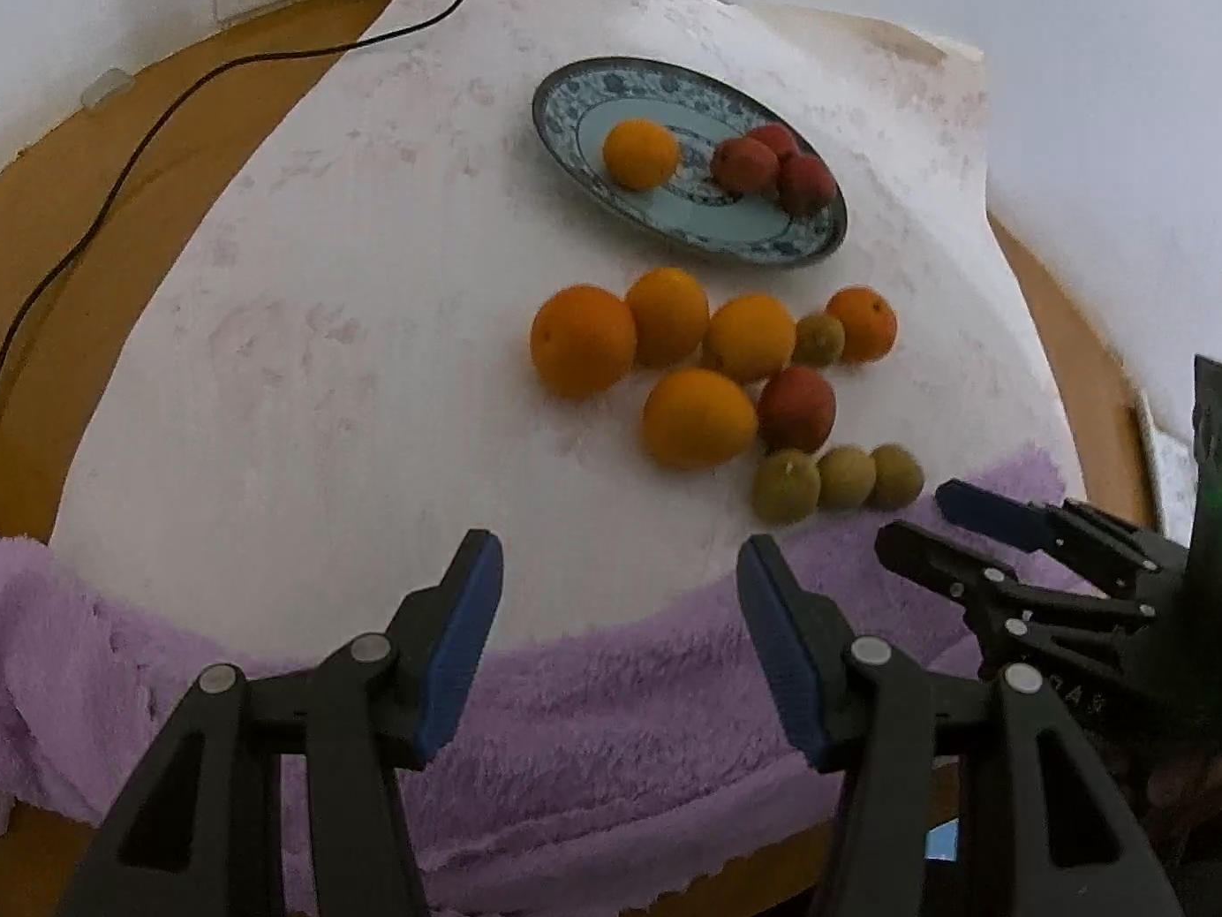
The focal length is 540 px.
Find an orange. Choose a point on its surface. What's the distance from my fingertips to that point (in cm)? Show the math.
Where the fingertips would meet: at (619, 547), depth ≈ 13.1 cm
Orange: at (583, 329), depth ≈ 16.3 cm
Forward = object depth − fingertip depth = 16.3 − 13.1 = 3.2 cm
Right of the fingertips ≈ -1.1 cm
Down from the fingertips ≈ -5.8 cm
Distance = √(forward² + right² + down²) = √(3.2² + (-1.1)² + (-5.8)²) = 6.7 cm
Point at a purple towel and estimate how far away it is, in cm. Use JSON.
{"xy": [612, 764], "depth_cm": 11.7}
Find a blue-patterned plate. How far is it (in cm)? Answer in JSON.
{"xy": [583, 98], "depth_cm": 26.3}
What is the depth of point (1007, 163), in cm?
37.8
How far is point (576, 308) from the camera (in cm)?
16.4
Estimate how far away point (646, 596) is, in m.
0.159
